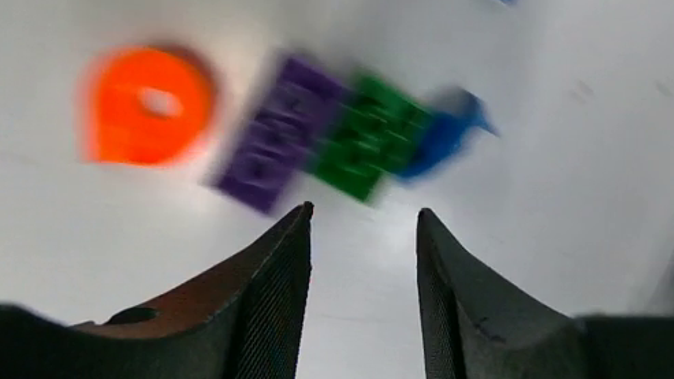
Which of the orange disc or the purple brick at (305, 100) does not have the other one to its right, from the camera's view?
the purple brick
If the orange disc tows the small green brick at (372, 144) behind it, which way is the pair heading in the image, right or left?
left
